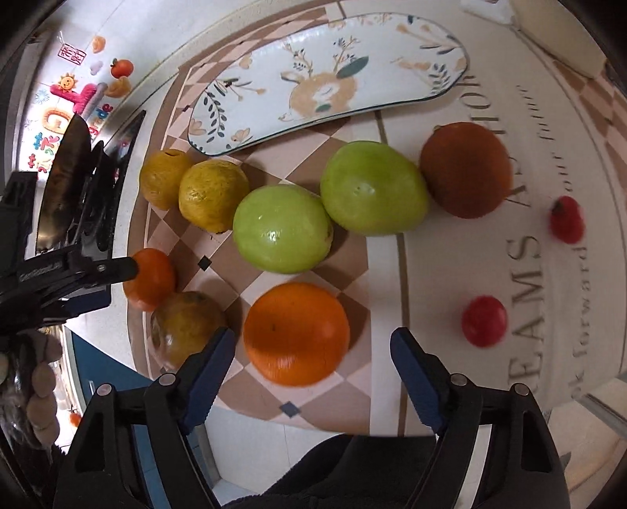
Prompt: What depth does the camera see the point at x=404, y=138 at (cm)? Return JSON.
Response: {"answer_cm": 15.1}

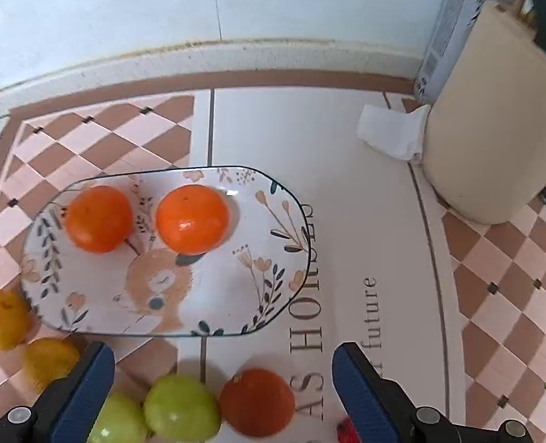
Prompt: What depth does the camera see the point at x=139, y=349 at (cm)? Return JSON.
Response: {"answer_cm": 26.5}

